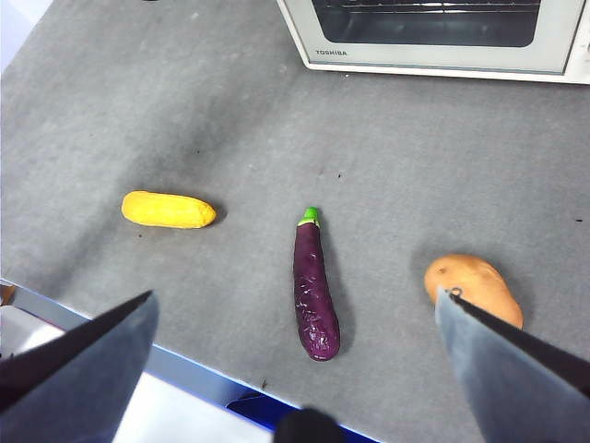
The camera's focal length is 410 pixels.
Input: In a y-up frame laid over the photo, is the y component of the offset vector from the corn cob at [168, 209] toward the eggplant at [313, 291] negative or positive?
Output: Negative
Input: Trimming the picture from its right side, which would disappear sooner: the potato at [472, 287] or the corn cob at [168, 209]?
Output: The potato
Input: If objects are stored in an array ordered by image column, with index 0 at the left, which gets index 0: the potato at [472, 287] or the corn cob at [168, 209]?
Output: The corn cob
